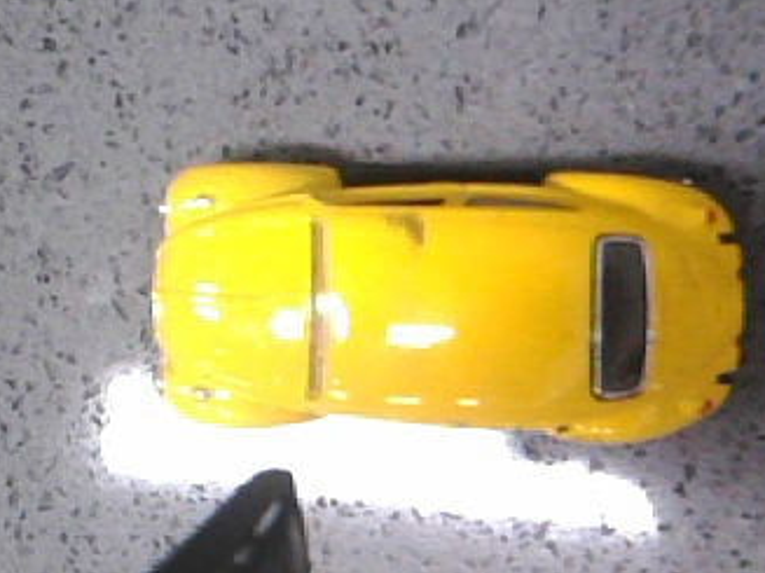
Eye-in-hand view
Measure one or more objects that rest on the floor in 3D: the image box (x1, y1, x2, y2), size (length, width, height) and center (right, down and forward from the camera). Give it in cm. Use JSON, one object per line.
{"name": "yellow toy car", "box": [152, 161, 744, 442], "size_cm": [10.0, 4.5, 3.8], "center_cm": [1.1, 0.2, 20.2]}

